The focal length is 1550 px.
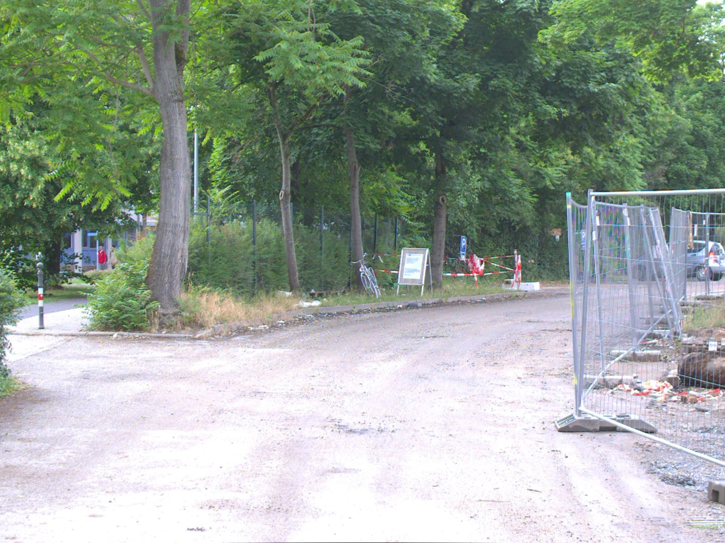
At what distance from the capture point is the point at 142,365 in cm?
1852

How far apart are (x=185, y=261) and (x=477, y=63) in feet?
40.4

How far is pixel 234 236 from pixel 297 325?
3519 millimetres

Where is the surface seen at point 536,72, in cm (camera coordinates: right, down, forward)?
(391, -446, 3496)

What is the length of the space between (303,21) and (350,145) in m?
12.7

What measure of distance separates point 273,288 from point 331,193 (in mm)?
11690

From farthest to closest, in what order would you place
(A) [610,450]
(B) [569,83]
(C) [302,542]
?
(B) [569,83] → (A) [610,450] → (C) [302,542]

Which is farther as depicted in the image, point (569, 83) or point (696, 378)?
point (569, 83)

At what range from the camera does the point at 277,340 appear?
22.6m

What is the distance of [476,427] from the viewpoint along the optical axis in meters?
13.1

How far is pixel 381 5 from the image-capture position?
1100 inches

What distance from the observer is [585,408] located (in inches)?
570

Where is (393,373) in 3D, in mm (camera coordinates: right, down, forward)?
(357, 1170, 18012)

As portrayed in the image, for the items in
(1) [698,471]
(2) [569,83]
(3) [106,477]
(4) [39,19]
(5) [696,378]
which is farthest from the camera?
(2) [569,83]

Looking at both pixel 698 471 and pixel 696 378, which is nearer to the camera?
pixel 698 471

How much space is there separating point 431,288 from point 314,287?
670 cm

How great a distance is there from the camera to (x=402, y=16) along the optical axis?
91.5 ft

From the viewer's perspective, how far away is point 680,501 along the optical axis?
9561 mm

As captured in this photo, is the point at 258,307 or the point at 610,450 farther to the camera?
the point at 258,307

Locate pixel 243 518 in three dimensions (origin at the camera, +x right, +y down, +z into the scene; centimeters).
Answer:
(-67, 138, 874)

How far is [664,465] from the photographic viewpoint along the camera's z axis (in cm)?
1117

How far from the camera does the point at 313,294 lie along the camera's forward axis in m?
29.3

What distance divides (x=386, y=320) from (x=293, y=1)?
5899 millimetres
